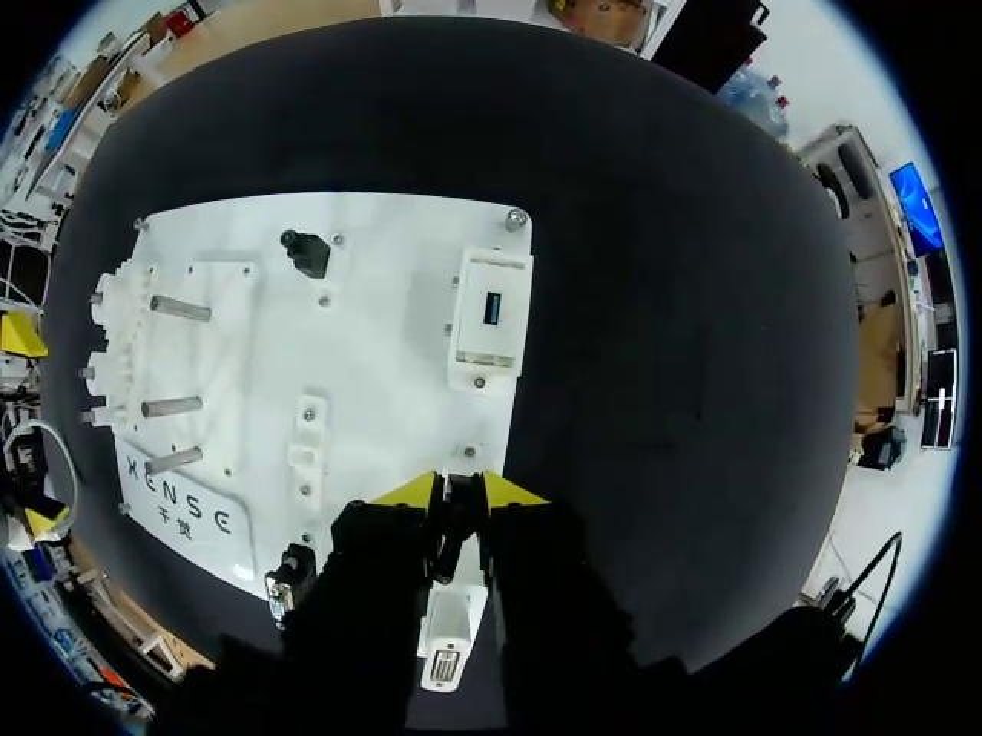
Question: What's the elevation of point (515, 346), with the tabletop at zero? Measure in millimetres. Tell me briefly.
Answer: Point (515, 346) is 27 mm above the tabletop.

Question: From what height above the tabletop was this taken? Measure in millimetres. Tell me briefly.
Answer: The lens's height over the tabletop is 149 mm.

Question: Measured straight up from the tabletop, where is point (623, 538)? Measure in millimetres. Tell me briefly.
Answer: Measured up from the tabletop, point (623, 538) is at 0 mm.

